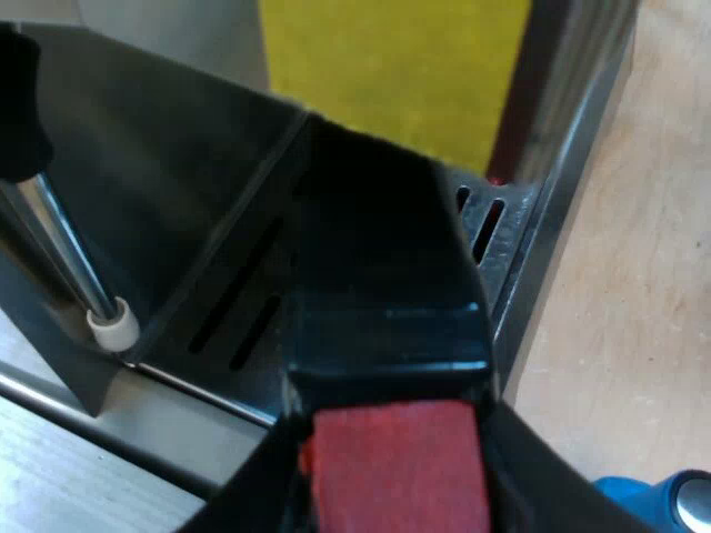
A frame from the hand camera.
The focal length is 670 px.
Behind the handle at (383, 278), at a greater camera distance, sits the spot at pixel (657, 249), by 10.3 inches.
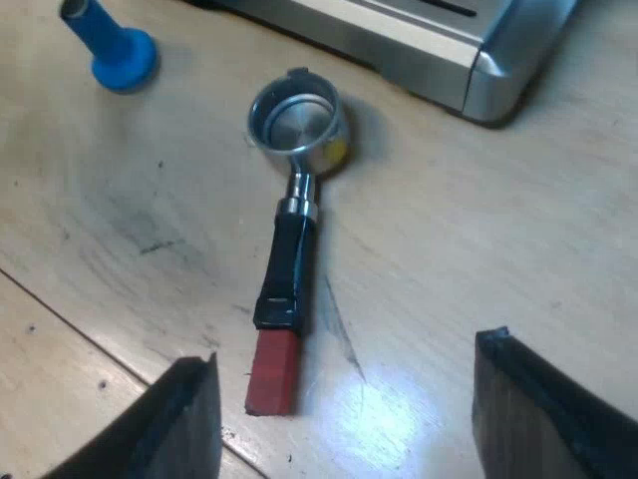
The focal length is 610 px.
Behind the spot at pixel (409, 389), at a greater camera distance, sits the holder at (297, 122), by 2.1 inches.
